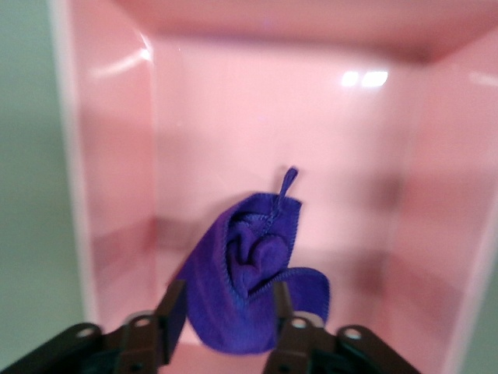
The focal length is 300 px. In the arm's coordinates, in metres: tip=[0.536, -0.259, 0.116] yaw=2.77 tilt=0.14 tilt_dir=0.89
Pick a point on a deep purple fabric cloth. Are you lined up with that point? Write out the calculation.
Deep purple fabric cloth: pixel (243, 253)
Going straight down, the gripper lands at: (240, 238)
Gap right in the image ~ 0.002 m
Gap up in the image ~ -0.011 m
Image right, in the arm's axes = (cos(yaw), sin(yaw)) = (cos(2.77), sin(2.77)) = (-0.932, 0.363)
Image up, in the arm's axes = (-sin(yaw), cos(yaw)) = (-0.363, -0.932)
Move = gap right * image right + gap up * image up = 0.002 * (-0.932, 0.363) + (-0.011) * (-0.363, -0.932) = (0.002, 0.011) m
Goal = tip + move = (0.536, -0.259) + (0.002, 0.011) = (0.538, -0.248) m
Distance to move = sqrt(0.002**2 + 0.011**2) = 0.011 m
Lined up (within 0.02 m)? 0.011 < 0.02, so yes
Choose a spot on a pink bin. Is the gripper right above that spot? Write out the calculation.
Pink bin: pixel (196, 97)
Going straight down, the gripper lands at: (240, 238)
Gap right in the image ~ -0.035 m
Gap up in the image ~ 0.110 m
Image right, in the arm's axes = (cos(yaw), sin(yaw)) = (cos(2.77), sin(2.77)) = (-0.932, 0.363)
Image up, in the arm's axes = (-sin(yaw), cos(yaw)) = (-0.363, -0.932)
Move = gap right * image right + gap up * image up = -0.035 * (-0.932, 0.363) + 0.110 * (-0.363, -0.932) = (-0.007, -0.115) m
Goal = tip + move = (0.536, -0.259) + (-0.007, -0.115) = (0.529, -0.374) m
Distance to move = sqrt((-0.007)**2 + (-0.115)**2) = 0.115 m
Lined up (within 0.02 m)? 0.115 >= 0.02, so no
